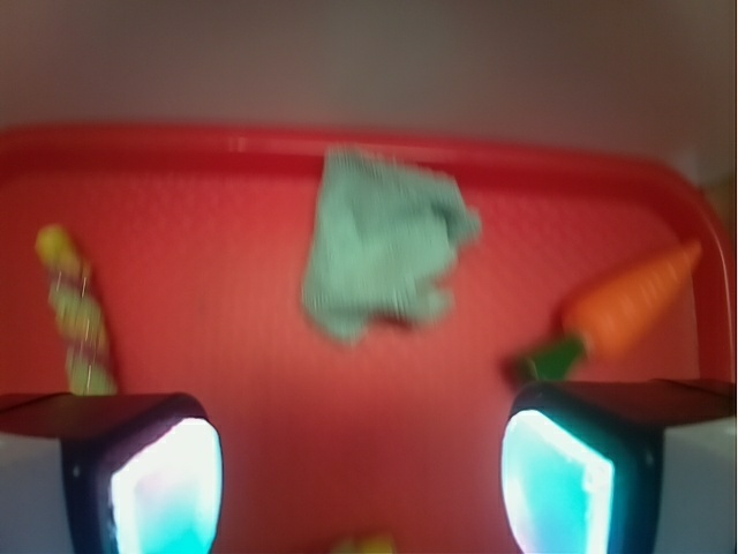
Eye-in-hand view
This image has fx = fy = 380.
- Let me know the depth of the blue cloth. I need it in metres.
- Depth: 0.153 m.
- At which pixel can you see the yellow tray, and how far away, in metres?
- I don't see a yellow tray.
